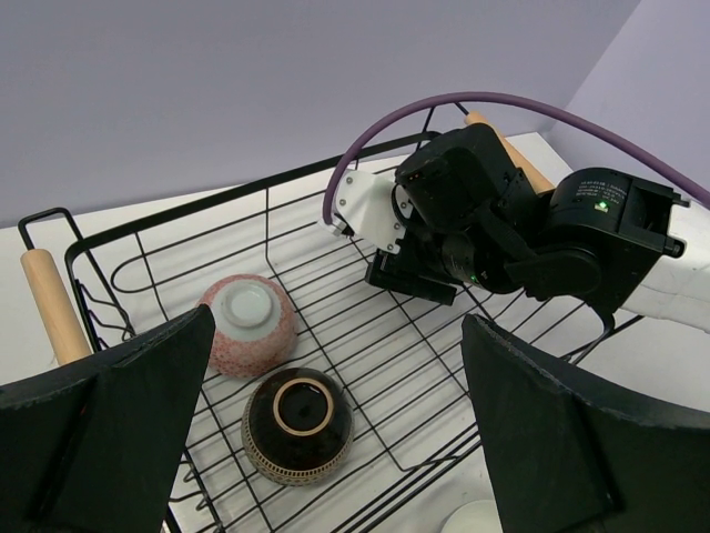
width of the bowl @ 296,421 = 102 mm
the bowl @ 296,421 z distance from camera = 381 mm
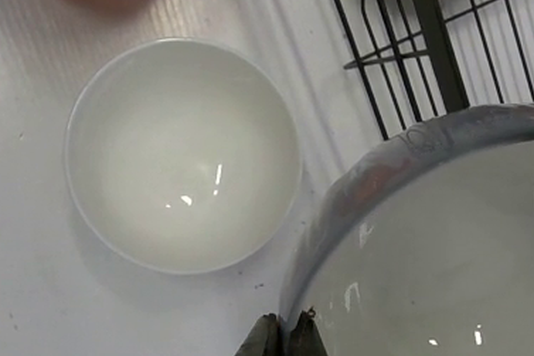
width of the white bowl @ 184,162 = 121 mm
the white bowl @ 184,162 z distance from camera = 340 mm
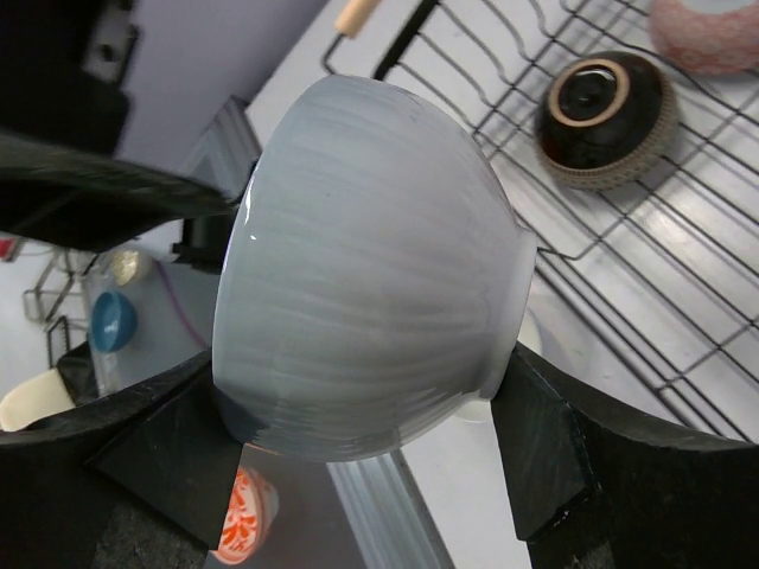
the rack @ 652,257 z distance from camera = 380 mm
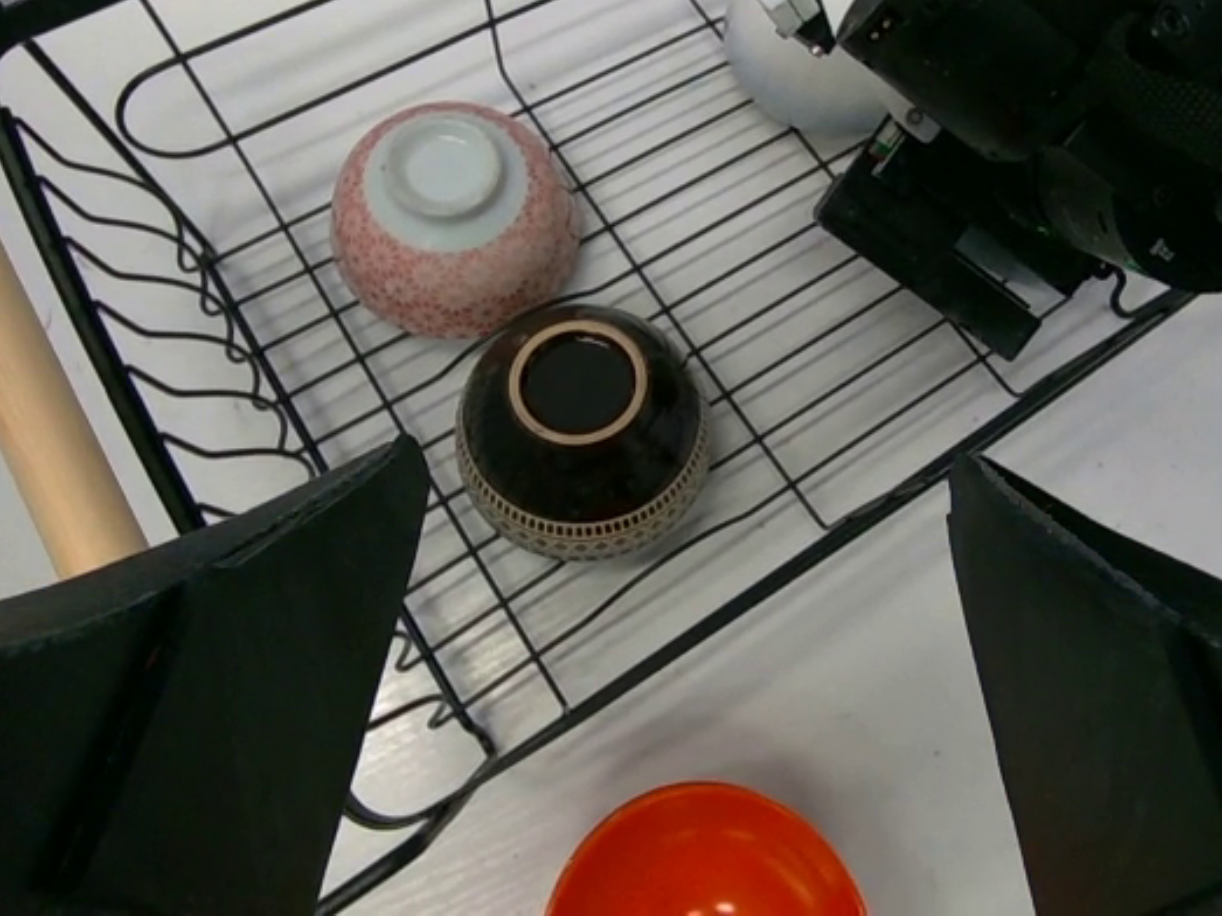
the dark bowl @ 580,431 z distance from camera = 349 mm
